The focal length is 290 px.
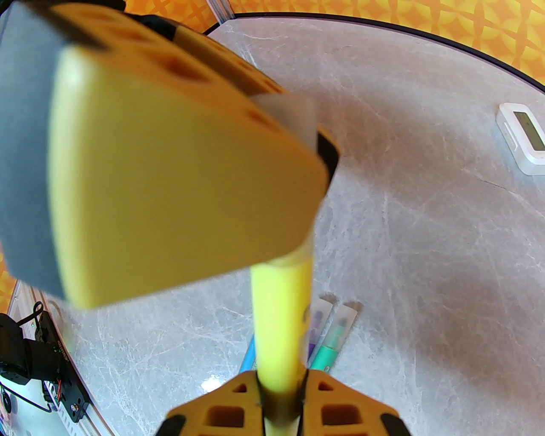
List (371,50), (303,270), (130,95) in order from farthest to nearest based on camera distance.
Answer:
(371,50)
(303,270)
(130,95)

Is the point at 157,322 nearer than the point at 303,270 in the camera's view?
No

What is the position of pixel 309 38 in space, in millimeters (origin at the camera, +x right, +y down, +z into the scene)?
(56, -327, 388)

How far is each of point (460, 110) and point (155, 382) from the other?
45.3cm

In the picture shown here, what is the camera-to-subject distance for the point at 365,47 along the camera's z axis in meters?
0.341

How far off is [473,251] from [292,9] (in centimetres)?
57.7

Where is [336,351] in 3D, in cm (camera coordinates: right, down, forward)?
(4.7, 9.0, 20.4)

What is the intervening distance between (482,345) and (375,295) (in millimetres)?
108

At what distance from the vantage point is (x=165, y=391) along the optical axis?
24.0 cm

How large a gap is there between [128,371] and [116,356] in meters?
0.028

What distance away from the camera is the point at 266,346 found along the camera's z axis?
0.069m

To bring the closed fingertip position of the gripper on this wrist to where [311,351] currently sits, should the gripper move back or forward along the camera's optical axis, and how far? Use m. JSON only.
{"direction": "forward", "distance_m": 0.123}

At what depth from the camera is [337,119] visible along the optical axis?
299 mm

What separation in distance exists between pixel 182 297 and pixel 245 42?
45.8 cm

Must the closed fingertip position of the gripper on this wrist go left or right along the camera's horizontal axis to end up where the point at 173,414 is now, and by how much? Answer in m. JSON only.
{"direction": "left", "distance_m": 0.029}

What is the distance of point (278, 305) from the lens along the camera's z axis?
2.49 inches

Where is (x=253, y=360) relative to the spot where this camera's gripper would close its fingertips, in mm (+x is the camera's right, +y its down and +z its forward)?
(-20, 56, 132)

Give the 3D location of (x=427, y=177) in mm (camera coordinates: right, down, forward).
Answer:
(145, -54, 241)

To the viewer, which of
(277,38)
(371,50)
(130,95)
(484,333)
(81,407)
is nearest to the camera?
(130,95)

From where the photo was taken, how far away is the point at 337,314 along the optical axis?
219 millimetres

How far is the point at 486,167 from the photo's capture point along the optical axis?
0.729 ft

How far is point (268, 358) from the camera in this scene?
0.070m

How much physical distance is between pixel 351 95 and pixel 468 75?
0.594 ft

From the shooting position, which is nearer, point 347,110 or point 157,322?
point 157,322

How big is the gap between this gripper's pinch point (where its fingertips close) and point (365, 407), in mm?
34

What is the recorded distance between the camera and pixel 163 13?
453 mm

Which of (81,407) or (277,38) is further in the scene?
(277,38)
